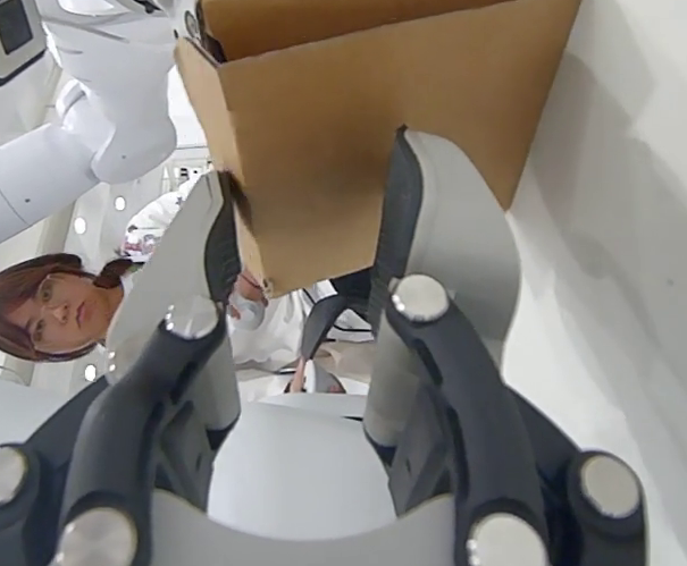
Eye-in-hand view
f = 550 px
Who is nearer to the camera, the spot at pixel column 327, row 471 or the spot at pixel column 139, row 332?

spot at pixel column 139, row 332

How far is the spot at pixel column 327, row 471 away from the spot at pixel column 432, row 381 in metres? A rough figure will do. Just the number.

0.46

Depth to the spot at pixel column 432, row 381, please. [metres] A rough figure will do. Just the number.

0.08

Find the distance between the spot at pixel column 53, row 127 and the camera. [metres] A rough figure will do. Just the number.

0.54

